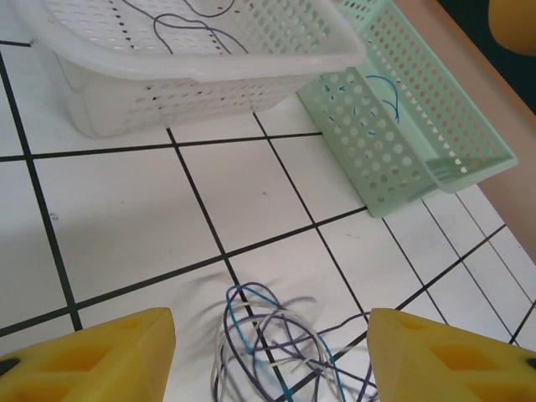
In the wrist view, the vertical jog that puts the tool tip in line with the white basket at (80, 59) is 6.5 cm up.
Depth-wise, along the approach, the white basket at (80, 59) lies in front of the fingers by 7.5 cm.
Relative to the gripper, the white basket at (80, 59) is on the left.
